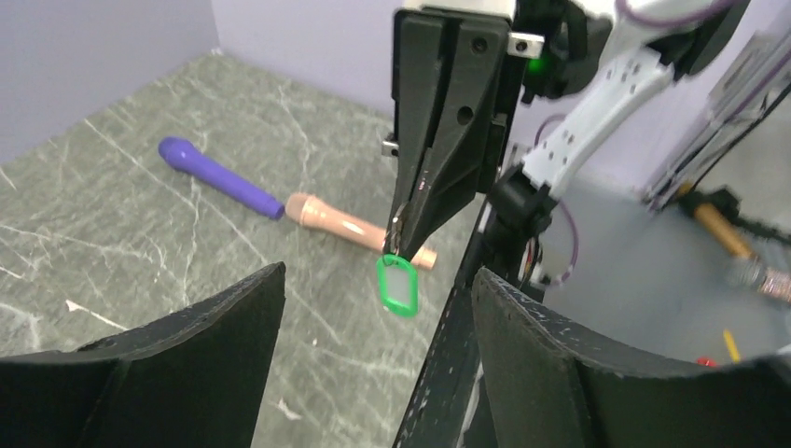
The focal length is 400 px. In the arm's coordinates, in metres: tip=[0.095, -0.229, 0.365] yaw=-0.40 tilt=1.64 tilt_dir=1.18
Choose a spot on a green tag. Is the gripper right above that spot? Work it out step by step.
Green tag: pixel (396, 273)
Where the gripper would land: below the image
Error right in the image ≈ 0.014 m
Error up in the image ≈ 0.032 m
Image right, in the arm's axes = (cos(yaw), sin(yaw)) = (cos(-0.40), sin(-0.40)) = (0.921, -0.389)
Image up, in the arm's axes = (-sin(yaw), cos(yaw)) = (0.389, 0.921)
Move = error right · image right + error up · image up = 0.014 · (0.921, -0.389) + 0.032 · (0.389, 0.921) = (0.025, 0.024) m
Goal = tip + move = (0.095, -0.229) + (0.025, 0.024) = (0.120, -0.205) m
Distance to move = √(0.025² + 0.024²) = 0.035 m
Lined up (within 0.02 m)? 0.035 ≥ 0.02, so no
